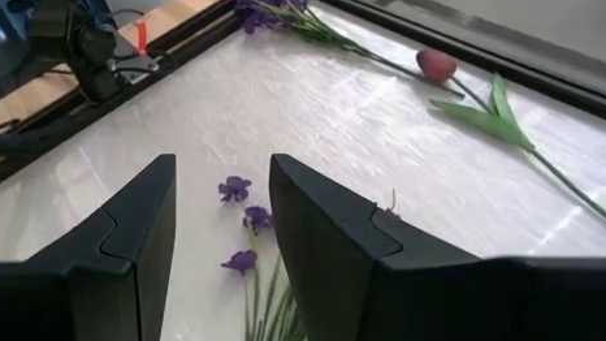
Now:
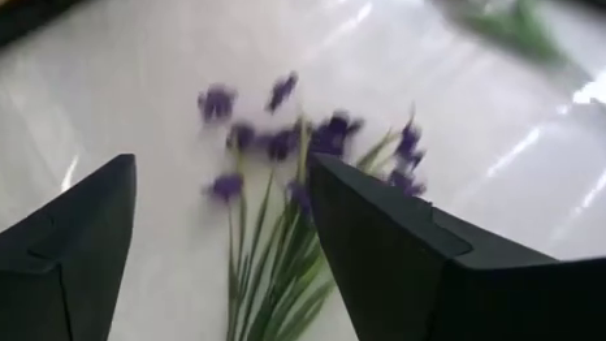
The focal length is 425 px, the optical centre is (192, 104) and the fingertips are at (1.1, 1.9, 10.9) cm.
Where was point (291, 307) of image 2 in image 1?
out of view
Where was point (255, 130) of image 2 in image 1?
[266, 213]
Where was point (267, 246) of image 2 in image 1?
[277, 312]
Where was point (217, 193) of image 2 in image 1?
[235, 267]
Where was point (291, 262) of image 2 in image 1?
[295, 324]
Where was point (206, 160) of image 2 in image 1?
[226, 239]
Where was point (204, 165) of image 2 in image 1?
[225, 243]
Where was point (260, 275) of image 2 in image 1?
[271, 336]
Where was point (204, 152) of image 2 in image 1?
[225, 232]
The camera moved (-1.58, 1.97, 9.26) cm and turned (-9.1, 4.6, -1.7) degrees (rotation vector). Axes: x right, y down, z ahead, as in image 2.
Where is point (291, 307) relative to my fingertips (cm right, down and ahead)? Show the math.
Match in image 1: out of view, so can't triangulate
Depth ≈ 27.9 cm
Right of the camera ≈ 6.6 cm
Down from the camera ≈ 13.5 cm
Offset = (right, down, depth) - fingertips = (6.6, 13.5, 27.9) - (1.1, 1.9, 10.9) = (5.5, 11.6, 17.0) cm
Would the fingertips close on that exact spot? no
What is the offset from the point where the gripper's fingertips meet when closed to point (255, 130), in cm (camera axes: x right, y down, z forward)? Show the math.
Match in image 1: (266, 213)
Lens distortion: small
With the camera's turn undone = (266, 213) rotated by (9.1, -4.6, 1.7) degrees = (228, 144)
Disparity in x = 228 - 255 = -27 px
Pixels from centre = 228 - 192 = 36 px
Depth = (focal length · move right - pixels from centre · move ahead) / disparity = (425 · (-1.58) - 36 · 9.26) / (-27) = (-671.5 - 333.36) / (-27) = -1004.86 / (-27) = 37.2 cm
Right of the camera = (x - centre x) · depth / focal length = (255 - 192) · 37.2 / 425 = 5.5 cm
Down from the camera = (y - centre y) · depth / focal length = (130 - 104) · 37.2 / 425 = 2.3 cm
Offset = (right, down, depth) - fingertips = (5.5, 2.3, 37.2) - (1.1, 1.9, 10.9) = (4.4, 0.4, 26.3) cm
Would the fingertips close on that exact spot? no
